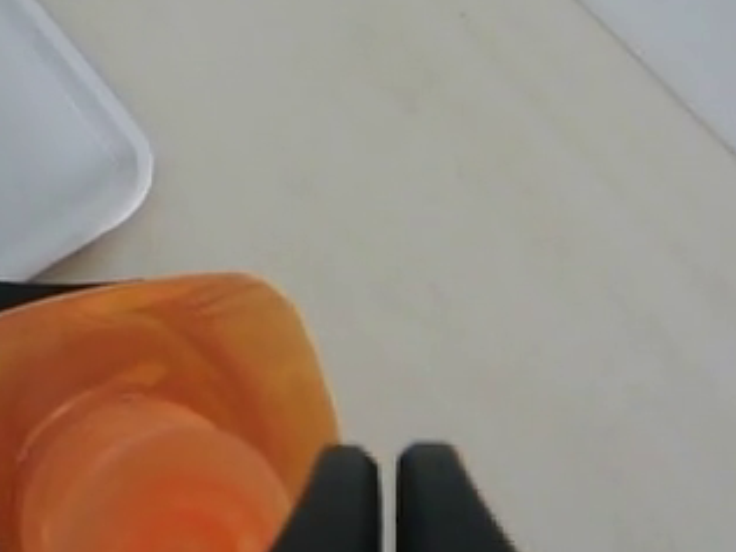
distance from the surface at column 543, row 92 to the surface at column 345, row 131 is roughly 94 mm
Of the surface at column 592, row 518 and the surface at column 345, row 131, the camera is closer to the surface at column 592, row 518.
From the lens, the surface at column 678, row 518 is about 431 mm away.
